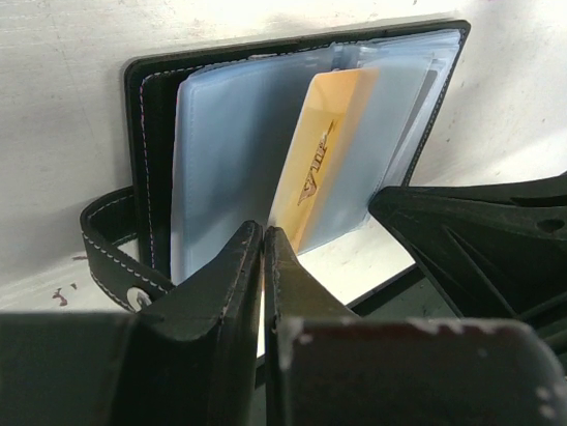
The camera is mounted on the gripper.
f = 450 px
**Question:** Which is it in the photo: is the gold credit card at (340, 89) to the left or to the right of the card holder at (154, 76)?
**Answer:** right

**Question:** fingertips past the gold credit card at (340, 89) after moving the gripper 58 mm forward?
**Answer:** yep

